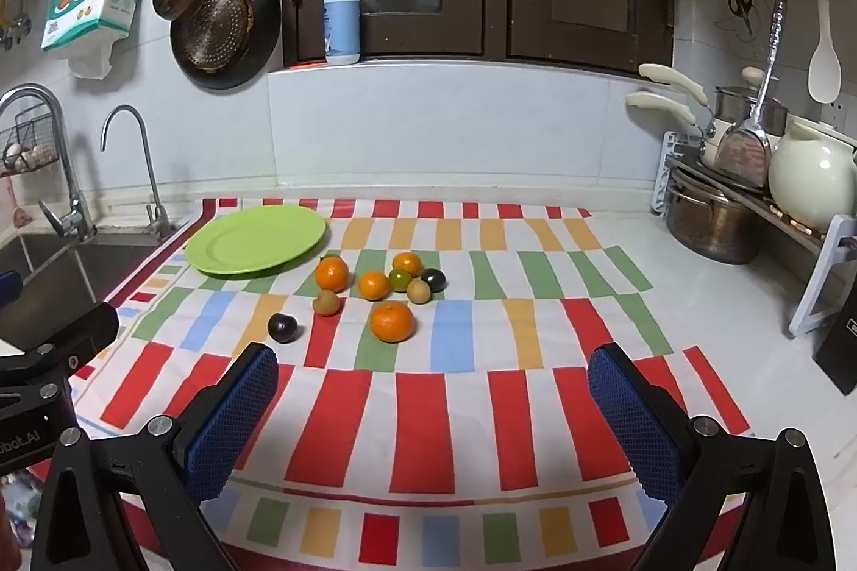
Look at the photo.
Query: If this photo were rotated a quarter turn anticlockwise, which part would the pan at x=222, y=44 end up in, bottom or top?
(a) top
(b) bottom
Result: b
Query: Splitting the image down the middle, would the right piece hold less or more of the green plate at x=263, y=236 than the left piece?
(a) more
(b) less
Result: b
Query: The green plate at x=263, y=236 would end up on which side, left or right, if the picture were turned through 360°?
(a) right
(b) left
Result: b
